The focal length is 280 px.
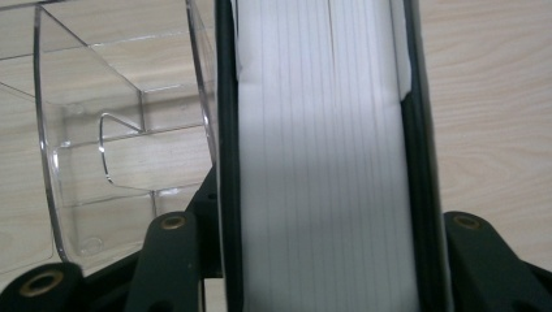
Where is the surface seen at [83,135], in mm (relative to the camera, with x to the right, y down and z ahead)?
(-176, -19, 256)

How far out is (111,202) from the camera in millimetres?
251

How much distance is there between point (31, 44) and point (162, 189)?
0.604ft

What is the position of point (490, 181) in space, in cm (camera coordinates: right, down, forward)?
(21.0, 2.5, 27.6)

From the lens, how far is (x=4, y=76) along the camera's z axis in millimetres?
257

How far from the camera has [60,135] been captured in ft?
0.835

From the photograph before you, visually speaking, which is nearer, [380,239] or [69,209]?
[380,239]

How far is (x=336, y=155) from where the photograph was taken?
64 millimetres

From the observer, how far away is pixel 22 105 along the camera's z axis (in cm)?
25.6

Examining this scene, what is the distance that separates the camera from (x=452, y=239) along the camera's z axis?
0.226 feet

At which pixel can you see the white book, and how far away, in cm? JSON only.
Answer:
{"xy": [326, 169], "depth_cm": 6.4}

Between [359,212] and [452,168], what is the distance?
10.35 inches

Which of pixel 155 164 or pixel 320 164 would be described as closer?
pixel 320 164

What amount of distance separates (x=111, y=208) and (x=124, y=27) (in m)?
0.174

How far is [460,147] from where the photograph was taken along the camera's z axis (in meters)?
0.279

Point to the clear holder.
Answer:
(96, 150)

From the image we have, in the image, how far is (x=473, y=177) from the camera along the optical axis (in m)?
0.275

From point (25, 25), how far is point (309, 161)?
0.339 meters
